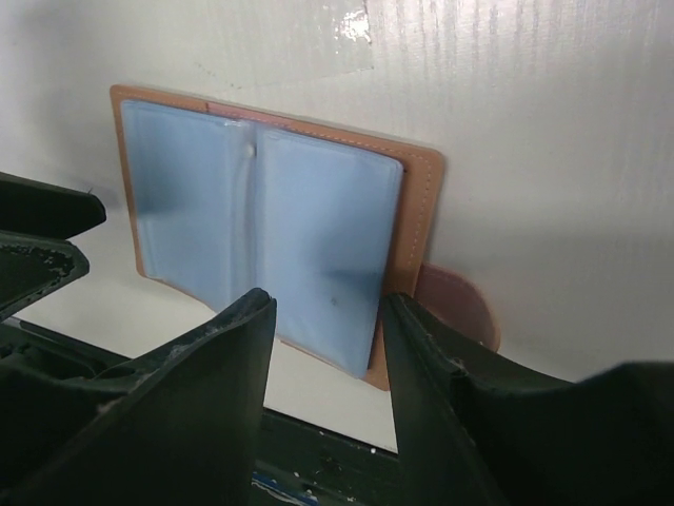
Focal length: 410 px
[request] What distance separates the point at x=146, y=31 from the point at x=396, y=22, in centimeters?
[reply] 11.5
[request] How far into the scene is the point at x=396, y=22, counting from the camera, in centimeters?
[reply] 12.6
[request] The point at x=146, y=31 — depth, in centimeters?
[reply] 17.7
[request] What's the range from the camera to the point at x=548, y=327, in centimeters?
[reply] 13.6
